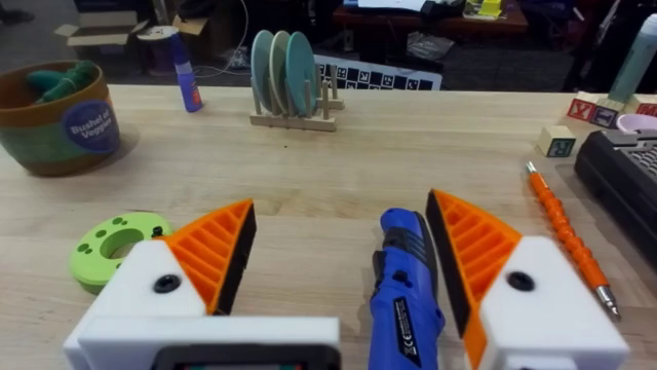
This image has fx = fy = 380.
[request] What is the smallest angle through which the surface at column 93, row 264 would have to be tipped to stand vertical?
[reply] approx. 89°
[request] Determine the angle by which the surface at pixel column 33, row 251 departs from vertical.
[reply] approx. 90°
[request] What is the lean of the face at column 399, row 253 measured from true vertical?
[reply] approx. 75°
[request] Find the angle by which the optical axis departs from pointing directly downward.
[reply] approx. 50°
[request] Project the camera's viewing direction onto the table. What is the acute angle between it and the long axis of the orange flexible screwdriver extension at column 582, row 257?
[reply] approx. 1°
